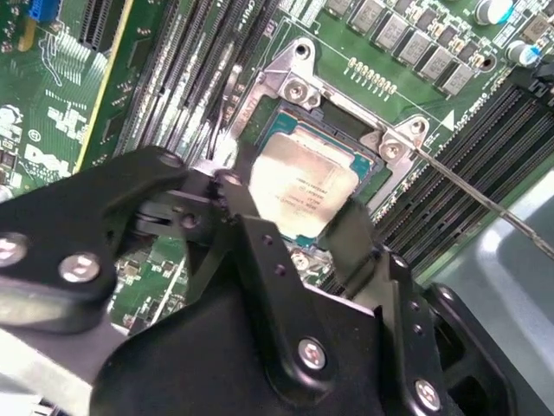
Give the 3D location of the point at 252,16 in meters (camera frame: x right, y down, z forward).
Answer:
(-0.008, -0.068, 0.122)

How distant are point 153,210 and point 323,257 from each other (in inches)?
3.88

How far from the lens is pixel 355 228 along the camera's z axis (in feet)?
0.460

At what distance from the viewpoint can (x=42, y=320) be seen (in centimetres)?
5.7

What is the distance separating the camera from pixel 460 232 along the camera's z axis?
167mm

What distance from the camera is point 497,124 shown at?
140 mm

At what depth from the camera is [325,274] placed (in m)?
0.183

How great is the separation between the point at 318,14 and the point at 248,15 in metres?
0.026

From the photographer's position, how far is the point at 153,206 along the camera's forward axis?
0.333 ft

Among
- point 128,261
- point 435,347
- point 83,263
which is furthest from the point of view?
point 128,261

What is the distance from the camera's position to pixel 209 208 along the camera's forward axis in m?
0.109

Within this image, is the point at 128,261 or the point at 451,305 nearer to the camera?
the point at 451,305

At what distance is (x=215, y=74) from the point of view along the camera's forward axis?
13.3 centimetres

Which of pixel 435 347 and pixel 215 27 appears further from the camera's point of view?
pixel 215 27

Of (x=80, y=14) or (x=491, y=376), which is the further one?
(x=80, y=14)

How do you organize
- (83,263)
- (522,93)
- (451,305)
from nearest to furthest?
(83,263)
(451,305)
(522,93)

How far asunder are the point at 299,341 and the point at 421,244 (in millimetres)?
127

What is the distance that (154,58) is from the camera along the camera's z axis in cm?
13.0

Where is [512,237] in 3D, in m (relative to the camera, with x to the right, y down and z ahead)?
(0.110, 0.015, 0.159)

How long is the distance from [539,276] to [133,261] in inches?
7.53

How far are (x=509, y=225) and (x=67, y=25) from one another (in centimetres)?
20.8

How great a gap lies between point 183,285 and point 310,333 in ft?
0.465

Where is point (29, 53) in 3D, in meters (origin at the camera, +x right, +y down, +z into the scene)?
(-0.096, -0.059, 0.132)
